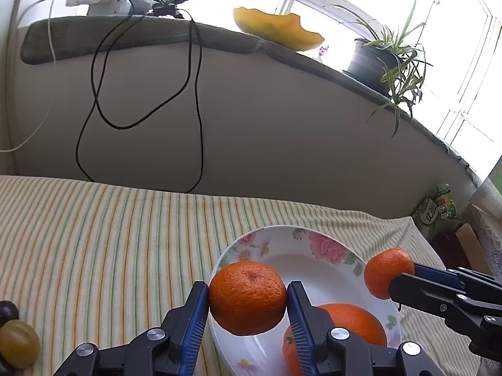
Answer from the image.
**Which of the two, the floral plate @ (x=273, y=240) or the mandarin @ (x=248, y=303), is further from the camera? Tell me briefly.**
It would be the floral plate.

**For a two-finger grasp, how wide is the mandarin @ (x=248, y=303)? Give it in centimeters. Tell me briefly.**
Best guess: 3.6 cm.

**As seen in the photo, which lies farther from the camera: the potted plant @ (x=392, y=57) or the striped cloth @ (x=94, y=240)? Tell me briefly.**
The potted plant.

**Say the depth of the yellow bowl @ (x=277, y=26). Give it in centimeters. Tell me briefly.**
Approximately 30.1 cm.

